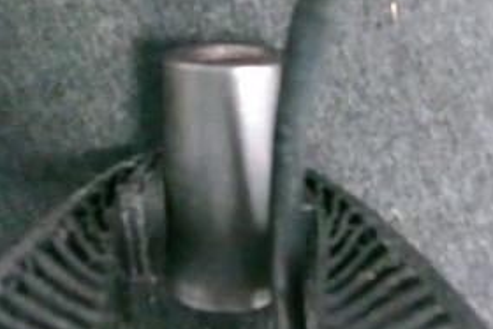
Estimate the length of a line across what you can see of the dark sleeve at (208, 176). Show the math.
Physical size: about 1.7 cm
Opposite edges: (163, 176), (271, 178)
Apparent size = sqrt((271 - 163)^2 + (178 - 176)^2) = 108 px
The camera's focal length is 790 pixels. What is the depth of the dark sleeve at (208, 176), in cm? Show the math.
Depth = focal length * physical size / apparent size = 790 * 1.7 / 108 = 12.4 cm
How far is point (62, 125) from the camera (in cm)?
14.5
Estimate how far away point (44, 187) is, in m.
0.146
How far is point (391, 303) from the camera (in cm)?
9.7
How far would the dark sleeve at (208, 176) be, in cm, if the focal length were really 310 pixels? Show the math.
Depth = focal length * physical size / apparent size = 310 * 1.7 / 108 = 4.9 cm
